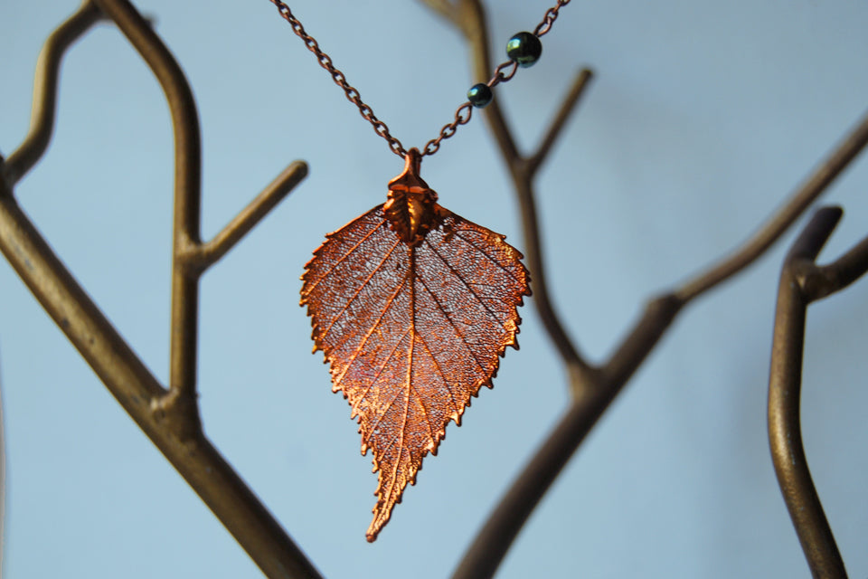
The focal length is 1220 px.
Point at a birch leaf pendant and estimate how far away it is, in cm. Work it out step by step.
Pixel: (412, 322)
Endpoints: (374, 539), (418, 151)
Apparent size = √((418 - 374)² + (539 - 151)²) = 390 px
True size ≈ 6.0 cm
Depth = focal length · true size / apparent size = 1220 · 6.0 / 390 = 18.8 cm
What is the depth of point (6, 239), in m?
0.202
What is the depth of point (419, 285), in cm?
18.9
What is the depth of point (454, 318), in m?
0.187
